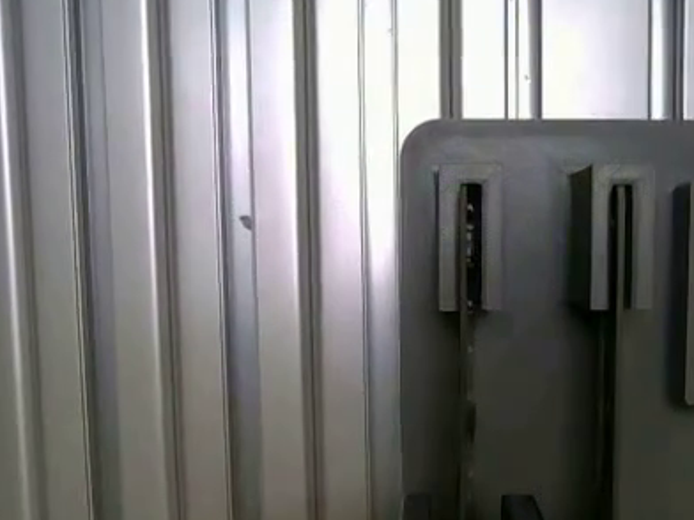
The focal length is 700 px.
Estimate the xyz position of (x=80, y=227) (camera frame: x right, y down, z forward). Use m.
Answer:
(-0.075, -0.009, 0.206)

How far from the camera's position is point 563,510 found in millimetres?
183

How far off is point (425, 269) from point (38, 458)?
0.408 ft

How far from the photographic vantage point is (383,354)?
198 mm

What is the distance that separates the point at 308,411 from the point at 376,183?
2.67 inches

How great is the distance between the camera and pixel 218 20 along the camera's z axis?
0.205m

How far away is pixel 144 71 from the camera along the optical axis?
20.4cm

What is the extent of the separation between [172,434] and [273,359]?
0.037 meters

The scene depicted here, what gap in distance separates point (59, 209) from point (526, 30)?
0.140 m

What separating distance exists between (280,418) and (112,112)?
98mm

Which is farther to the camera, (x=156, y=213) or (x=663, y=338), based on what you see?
(x=156, y=213)

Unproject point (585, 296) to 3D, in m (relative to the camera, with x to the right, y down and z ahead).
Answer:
(0.059, 0.009, 0.168)

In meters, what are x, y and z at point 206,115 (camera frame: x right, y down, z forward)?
(-0.039, -0.040, 0.204)

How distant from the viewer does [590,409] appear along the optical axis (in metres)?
0.183

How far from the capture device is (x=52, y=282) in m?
0.206

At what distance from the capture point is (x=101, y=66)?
0.679 ft

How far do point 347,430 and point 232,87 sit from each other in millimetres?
103

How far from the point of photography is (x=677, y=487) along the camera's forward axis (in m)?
0.181

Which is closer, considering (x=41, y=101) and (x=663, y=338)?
(x=663, y=338)

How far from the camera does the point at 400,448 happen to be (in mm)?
189

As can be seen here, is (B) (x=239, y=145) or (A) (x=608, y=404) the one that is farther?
(B) (x=239, y=145)
